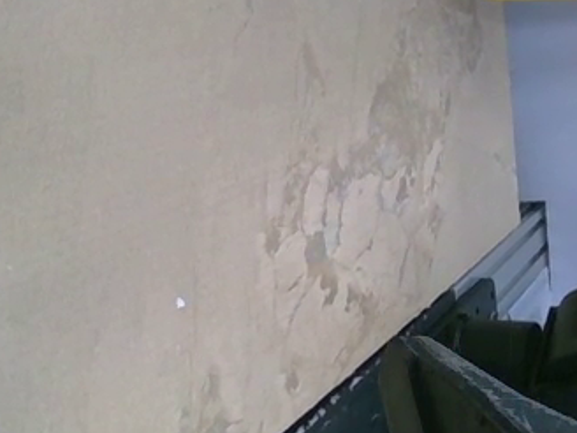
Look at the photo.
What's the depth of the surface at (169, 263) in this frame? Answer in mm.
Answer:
around 335 mm
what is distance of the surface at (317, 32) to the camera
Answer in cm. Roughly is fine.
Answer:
around 45 cm
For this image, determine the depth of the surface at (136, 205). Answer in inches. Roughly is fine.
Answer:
around 12 in
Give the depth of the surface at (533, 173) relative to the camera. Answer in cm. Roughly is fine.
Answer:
around 83 cm
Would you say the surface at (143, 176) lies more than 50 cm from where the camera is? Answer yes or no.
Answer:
no
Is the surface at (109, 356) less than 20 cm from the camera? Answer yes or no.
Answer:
no
